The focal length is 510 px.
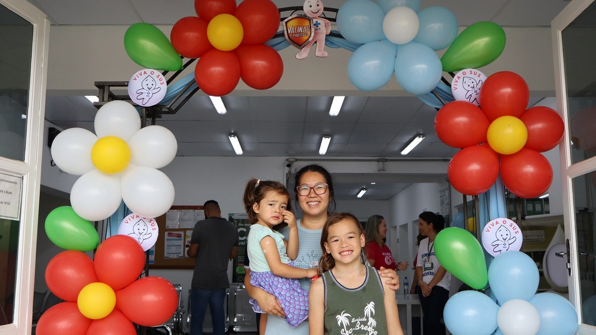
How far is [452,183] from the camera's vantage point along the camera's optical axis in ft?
8.21

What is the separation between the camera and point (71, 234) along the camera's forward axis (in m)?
2.38

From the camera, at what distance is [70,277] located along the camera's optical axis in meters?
2.26

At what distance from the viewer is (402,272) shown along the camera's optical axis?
46.3 feet

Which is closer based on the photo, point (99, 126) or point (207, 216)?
point (99, 126)

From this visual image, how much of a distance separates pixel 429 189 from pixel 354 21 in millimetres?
8933

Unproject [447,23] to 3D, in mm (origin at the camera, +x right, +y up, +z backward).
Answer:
(754, 725, -2564)

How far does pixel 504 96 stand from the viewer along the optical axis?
2385mm

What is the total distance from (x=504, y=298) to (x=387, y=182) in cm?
745

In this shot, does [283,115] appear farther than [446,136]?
Yes

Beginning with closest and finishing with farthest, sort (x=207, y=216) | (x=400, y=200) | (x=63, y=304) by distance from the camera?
(x=63, y=304), (x=207, y=216), (x=400, y=200)

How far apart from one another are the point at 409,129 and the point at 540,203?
204cm

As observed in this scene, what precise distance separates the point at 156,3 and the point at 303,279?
250 cm

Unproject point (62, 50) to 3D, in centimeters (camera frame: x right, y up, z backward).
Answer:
(-199, 99, -430)

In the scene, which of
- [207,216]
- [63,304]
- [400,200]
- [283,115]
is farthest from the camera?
[400,200]

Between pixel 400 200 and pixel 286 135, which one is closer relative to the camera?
pixel 286 135

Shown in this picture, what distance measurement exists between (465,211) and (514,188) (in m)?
0.46

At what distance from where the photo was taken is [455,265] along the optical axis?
7.76 feet

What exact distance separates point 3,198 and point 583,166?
2.76 m

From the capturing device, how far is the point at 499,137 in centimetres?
234

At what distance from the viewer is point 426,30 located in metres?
2.56

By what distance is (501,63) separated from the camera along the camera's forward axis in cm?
432

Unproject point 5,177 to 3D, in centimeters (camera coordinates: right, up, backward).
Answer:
(-136, -5, -237)
